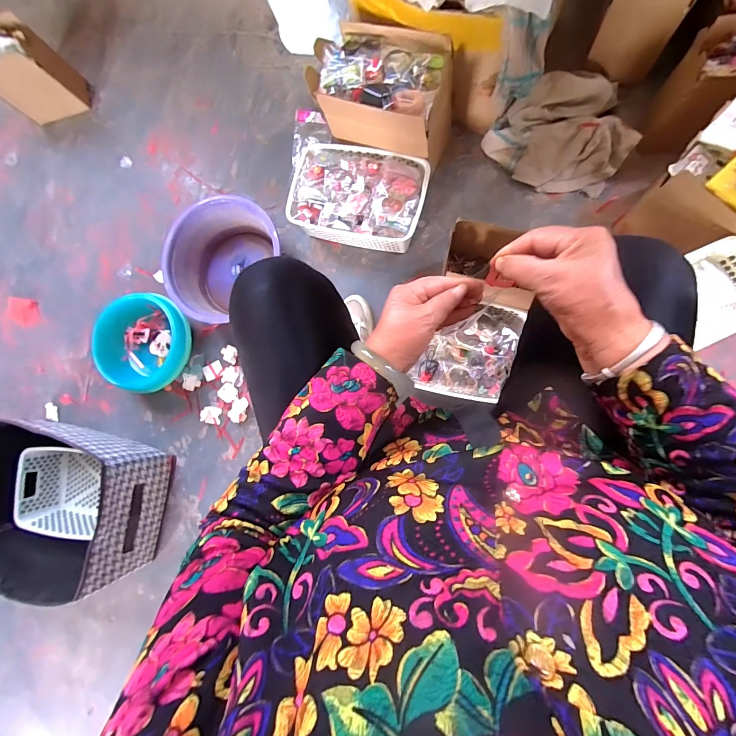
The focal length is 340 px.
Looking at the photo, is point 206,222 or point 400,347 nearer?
point 400,347

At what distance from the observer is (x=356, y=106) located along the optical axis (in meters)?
0.658

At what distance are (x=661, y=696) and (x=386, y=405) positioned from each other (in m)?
0.252

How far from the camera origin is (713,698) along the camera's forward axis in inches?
4.99

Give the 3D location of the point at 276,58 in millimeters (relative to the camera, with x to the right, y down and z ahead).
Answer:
(-246, -833, 924)

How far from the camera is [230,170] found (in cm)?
93.4

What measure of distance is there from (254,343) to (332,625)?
10.45 inches

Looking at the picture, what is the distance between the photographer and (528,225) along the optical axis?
0.792 meters

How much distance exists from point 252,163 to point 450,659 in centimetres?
108.8

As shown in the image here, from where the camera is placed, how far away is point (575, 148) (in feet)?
2.381

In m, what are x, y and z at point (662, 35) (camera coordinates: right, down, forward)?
(0.570, -0.645, 0.667)

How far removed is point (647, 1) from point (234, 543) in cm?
106.8

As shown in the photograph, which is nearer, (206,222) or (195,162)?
(206,222)

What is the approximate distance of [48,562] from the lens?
0.846 metres

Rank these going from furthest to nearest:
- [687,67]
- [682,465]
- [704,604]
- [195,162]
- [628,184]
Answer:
1. [195,162]
2. [628,184]
3. [687,67]
4. [682,465]
5. [704,604]

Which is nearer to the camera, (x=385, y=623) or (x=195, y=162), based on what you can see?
(x=385, y=623)

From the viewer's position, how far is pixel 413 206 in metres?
0.740

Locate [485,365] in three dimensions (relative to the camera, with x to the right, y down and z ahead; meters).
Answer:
(0.235, -0.004, 0.687)

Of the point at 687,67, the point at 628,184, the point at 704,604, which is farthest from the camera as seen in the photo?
the point at 628,184

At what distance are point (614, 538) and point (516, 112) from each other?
0.868m

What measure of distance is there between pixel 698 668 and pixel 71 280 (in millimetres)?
1374

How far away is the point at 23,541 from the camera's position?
2.886 feet

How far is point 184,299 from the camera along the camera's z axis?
820 millimetres
